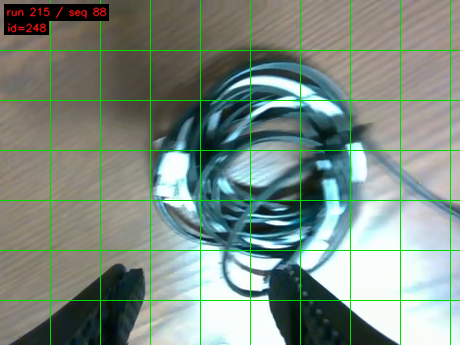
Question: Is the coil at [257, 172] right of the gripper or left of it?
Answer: Right.

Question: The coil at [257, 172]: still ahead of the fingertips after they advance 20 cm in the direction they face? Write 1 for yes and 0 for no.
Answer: 0

